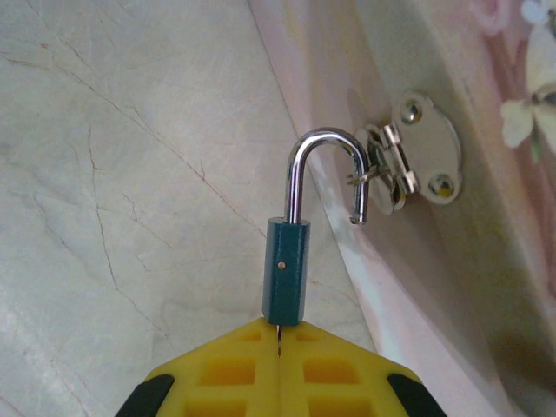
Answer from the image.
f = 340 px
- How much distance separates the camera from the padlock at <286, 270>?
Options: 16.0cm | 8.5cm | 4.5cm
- 8.5cm
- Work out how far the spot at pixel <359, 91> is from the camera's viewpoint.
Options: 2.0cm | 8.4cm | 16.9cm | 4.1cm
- 8.4cm
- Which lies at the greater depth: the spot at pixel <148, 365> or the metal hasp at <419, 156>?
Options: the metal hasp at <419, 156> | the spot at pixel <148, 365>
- the spot at pixel <148, 365>
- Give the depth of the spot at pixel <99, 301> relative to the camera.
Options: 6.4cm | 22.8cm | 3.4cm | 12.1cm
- 12.1cm
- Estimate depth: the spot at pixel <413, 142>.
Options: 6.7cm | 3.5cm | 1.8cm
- 6.7cm
